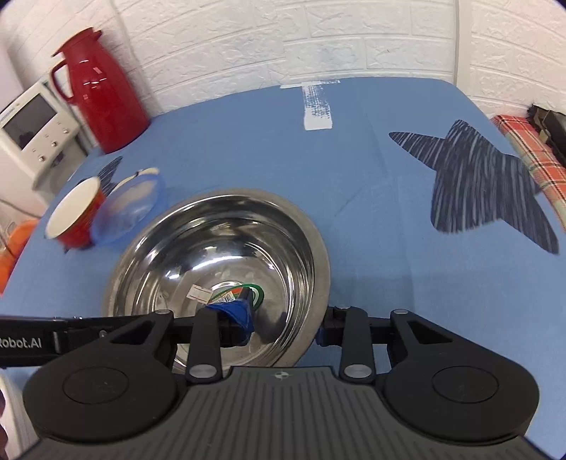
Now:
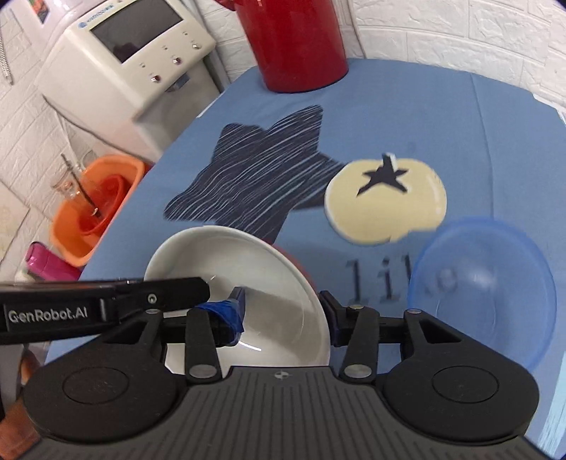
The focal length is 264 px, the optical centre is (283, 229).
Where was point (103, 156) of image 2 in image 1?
[20, 223]
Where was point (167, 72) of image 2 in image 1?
[48, 153]
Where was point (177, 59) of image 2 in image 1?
[54, 143]
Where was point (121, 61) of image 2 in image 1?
[21, 148]
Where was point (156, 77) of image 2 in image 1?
[42, 157]
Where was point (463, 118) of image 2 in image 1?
[198, 130]
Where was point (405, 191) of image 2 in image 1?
hidden
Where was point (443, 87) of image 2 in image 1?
[199, 115]
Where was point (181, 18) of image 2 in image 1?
[56, 112]
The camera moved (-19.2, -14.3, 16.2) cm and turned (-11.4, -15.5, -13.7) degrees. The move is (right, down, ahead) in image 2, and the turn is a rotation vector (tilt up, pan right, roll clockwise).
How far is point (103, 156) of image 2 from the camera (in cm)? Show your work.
In image 1: (20, 223)
Lens distortion: too large to triangulate
Depth by eye ~ 58.5 cm
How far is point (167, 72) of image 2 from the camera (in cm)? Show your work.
In image 1: (48, 153)
Lens distortion: too large to triangulate
Depth by eye ~ 36.0 cm
